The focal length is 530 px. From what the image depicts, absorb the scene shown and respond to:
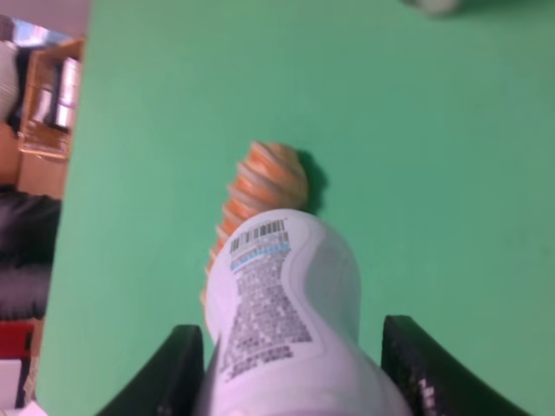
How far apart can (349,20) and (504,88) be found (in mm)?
121

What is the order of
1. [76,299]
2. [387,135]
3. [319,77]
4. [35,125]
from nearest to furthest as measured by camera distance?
[387,135] → [319,77] → [76,299] → [35,125]

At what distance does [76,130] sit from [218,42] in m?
0.289

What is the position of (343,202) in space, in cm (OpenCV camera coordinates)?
(4.0, -0.4, 33.1)

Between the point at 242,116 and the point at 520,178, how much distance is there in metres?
0.224

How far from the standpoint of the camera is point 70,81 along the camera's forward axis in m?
1.598

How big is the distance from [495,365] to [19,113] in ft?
6.498

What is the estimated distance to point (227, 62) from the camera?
0.439 m

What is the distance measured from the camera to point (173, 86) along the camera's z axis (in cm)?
49.6

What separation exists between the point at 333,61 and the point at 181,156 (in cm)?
18.2

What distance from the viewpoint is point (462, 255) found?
10.70 inches

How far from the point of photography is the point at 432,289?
11.06 inches

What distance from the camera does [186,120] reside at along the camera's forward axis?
1.557ft

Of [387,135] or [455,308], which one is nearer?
[455,308]

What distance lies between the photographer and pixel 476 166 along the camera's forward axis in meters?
0.272

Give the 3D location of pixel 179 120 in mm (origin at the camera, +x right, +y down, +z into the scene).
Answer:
(-92, -81, 484)

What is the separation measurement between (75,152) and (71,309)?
190 millimetres

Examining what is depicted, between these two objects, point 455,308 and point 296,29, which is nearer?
point 455,308

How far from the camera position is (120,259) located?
53.6cm

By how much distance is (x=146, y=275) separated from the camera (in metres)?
0.496

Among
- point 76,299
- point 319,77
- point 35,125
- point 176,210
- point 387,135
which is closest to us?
point 387,135

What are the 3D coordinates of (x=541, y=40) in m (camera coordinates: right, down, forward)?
(0.126, -0.081, 0.256)
